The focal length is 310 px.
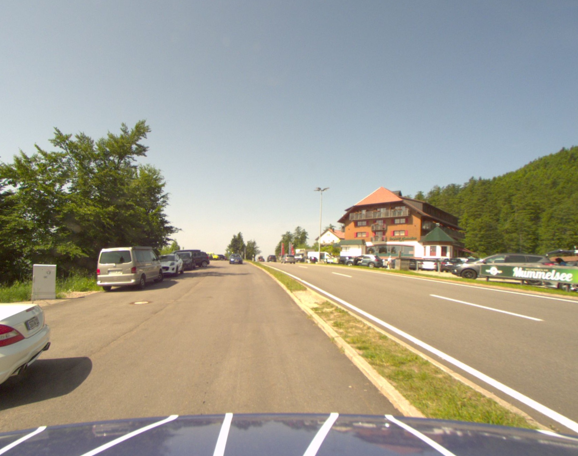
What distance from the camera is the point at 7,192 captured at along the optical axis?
15394mm

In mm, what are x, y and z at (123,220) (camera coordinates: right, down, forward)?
(-10043, -475, 17499)

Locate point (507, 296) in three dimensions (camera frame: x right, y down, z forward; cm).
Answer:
(743, 249, 1239)

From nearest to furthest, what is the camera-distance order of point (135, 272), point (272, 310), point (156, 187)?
point (272, 310) < point (135, 272) < point (156, 187)

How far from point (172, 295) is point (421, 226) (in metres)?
74.0

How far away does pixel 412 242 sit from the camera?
7844 centimetres

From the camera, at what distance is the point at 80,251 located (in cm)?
1468

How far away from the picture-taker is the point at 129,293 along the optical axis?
12445 mm

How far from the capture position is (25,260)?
17.2m

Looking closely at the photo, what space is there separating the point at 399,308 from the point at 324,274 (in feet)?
41.8

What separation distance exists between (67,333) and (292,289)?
28.2 feet

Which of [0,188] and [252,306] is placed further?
[0,188]

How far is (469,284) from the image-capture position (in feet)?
52.1

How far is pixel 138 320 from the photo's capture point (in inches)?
287

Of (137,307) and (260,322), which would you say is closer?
(260,322)

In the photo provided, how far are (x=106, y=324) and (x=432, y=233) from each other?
76641 millimetres

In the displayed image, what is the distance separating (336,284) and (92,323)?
11288 millimetres

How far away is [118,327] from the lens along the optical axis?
6643 millimetres

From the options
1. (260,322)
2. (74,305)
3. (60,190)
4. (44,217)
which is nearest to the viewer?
(260,322)

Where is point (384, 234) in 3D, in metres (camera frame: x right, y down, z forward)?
(22.22, 1.99, 82.13)

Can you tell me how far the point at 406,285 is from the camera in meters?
15.5

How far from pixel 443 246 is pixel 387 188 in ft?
64.1
